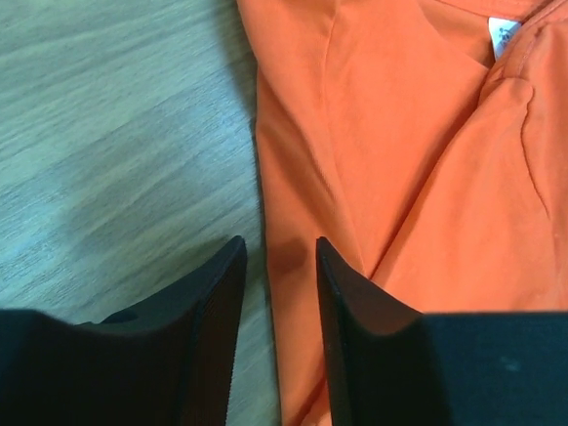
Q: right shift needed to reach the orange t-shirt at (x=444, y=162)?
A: Yes
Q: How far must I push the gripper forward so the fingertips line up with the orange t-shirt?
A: 4.3 cm
